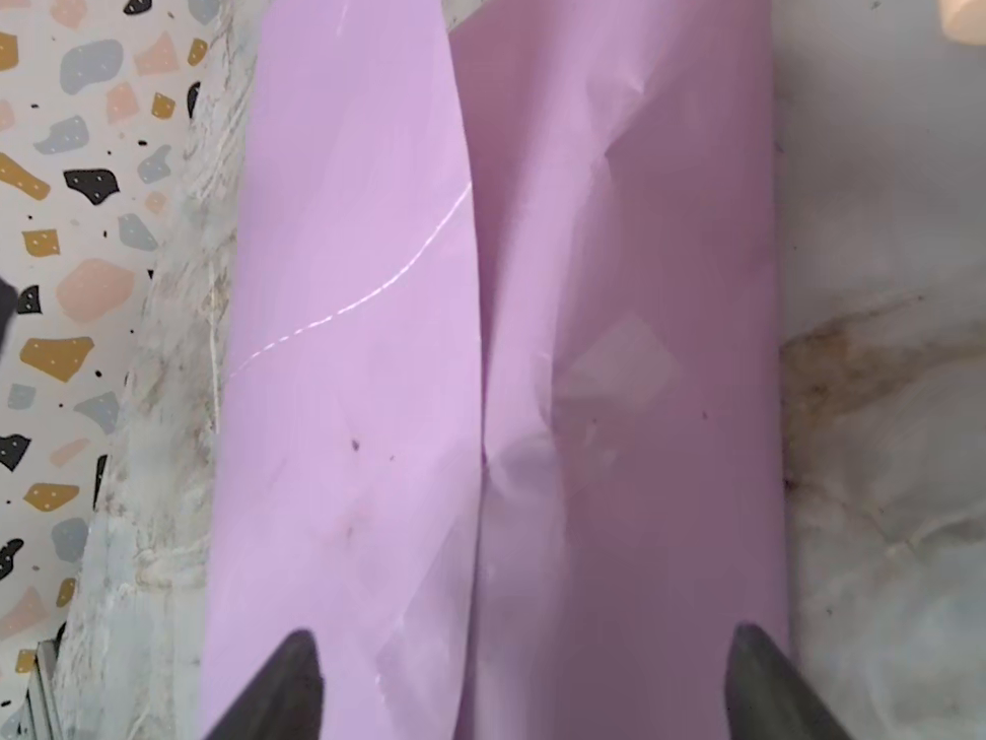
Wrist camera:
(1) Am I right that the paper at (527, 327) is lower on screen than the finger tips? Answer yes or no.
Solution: No.
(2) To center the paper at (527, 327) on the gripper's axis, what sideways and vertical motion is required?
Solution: Right 0.2 cm and up 2.9 cm.
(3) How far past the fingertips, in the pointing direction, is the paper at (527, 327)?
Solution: Approximately 3.5 cm.
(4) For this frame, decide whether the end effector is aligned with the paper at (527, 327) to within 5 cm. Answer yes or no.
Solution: Yes.
